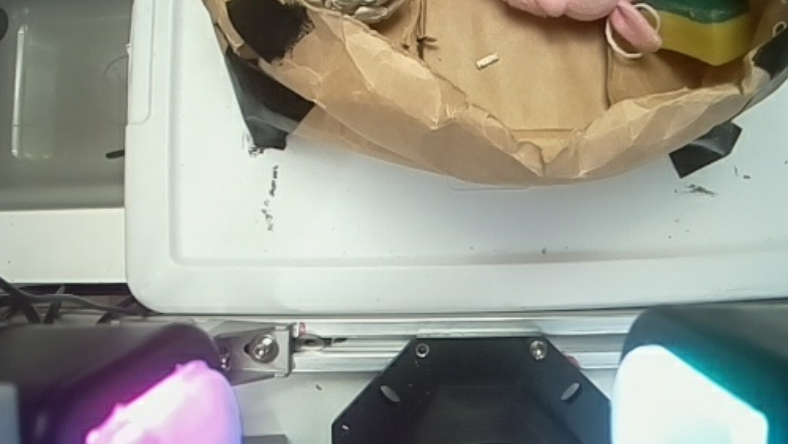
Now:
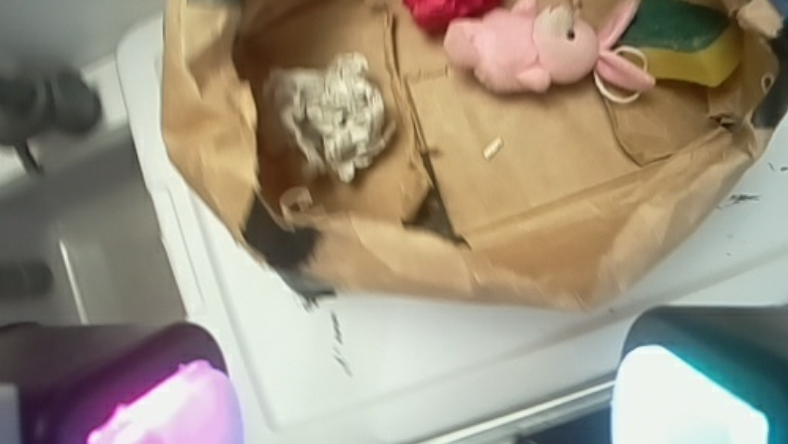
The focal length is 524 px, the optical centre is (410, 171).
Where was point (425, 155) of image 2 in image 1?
[421, 41]
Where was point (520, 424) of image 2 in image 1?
[421, 328]
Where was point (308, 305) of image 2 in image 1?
[254, 150]
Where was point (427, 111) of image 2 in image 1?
[436, 4]
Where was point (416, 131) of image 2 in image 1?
[419, 17]
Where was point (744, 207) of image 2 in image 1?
[699, 199]
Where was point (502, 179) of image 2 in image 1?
[485, 93]
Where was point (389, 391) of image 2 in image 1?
[305, 258]
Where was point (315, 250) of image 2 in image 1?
[296, 40]
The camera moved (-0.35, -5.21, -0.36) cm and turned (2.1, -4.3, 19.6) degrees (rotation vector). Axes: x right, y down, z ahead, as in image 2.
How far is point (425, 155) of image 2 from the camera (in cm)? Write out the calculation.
In image 1: (421, 41)
Lens distortion: small
Without the rotation = (421, 41) rotated by (-2.1, 4.3, -19.6) degrees = (419, 58)
Parallax in y = 58 − 155 = -97 px
Pixels from centre = 58 − 171 = -113 px
Depth = (focal length × move down − pixels from centre × move ahead) ÷ parallax = (524 × (-5.21) − (-113) × (-0.36)) ÷ (-97) = (-2730.04 − 40.68) ÷ (-97) = -2770.72 ÷ (-97) = 28.6 cm
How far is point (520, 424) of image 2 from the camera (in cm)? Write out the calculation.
In image 1: (421, 328)
Lens distortion: small
Without the rotation = (421, 328) rotated by (-2.1, 4.3, -19.6) degrees = (517, 330)
Parallax in y = 330 − 424 = -94 px
Pixels from centre = 330 − 171 = 159 px
Depth = (focal length × move down − pixels from centre × move ahead) ÷ parallax = (524 × (-5.21) − 159 × (-0.36)) ÷ (-94) = (-2730.04 − (-57.24)) ÷ (-94) = -2672.8 ÷ (-94) = 28.4 cm
